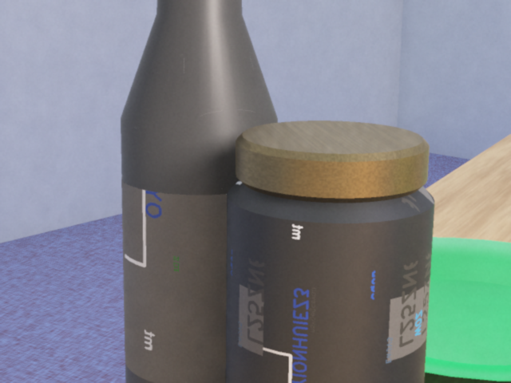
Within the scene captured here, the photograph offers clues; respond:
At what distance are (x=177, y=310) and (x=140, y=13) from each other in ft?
10.005

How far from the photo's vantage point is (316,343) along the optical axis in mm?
299

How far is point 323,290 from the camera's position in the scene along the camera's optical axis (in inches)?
11.61

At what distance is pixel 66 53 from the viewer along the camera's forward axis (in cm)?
311.8

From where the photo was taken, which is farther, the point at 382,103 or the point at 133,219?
the point at 382,103

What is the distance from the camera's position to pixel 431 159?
14.327ft

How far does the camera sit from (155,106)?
351 mm

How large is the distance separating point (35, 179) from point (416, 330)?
2898mm

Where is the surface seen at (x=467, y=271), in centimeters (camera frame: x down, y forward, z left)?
(5.0, 61.4, -13.3)

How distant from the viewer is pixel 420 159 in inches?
11.90

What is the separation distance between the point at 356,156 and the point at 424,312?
61 mm

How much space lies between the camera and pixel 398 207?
0.298 metres

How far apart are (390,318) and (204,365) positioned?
9.3cm

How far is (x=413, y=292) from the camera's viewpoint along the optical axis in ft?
1.006

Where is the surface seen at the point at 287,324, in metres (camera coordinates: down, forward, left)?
(0.041, 0.301, -0.010)

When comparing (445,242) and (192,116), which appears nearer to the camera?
(192,116)

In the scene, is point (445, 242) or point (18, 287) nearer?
point (445, 242)
